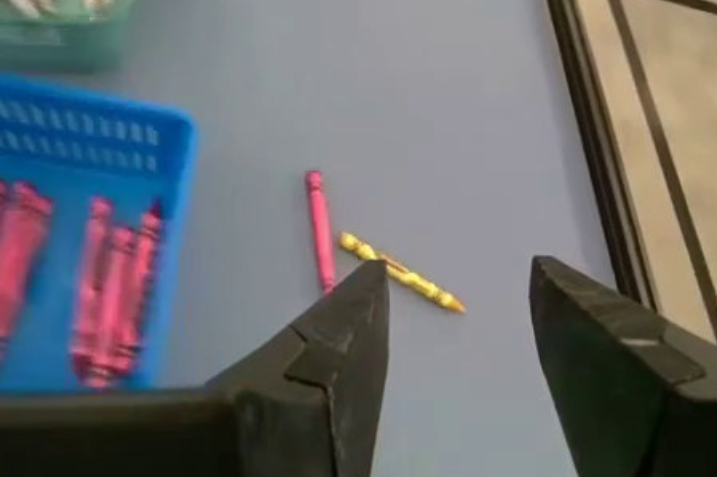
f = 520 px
How far must I push the gripper forward so the fingertips line up with the yellow crayon at pixel (353, 244)? 7.5 in
Is the yellow crayon at pixel (353, 244) found on the right side of the jaws from the camera's view? Answer yes or no. no
Relative to my gripper, is the pink crayon at pixel (315, 181) on the left or the right? left
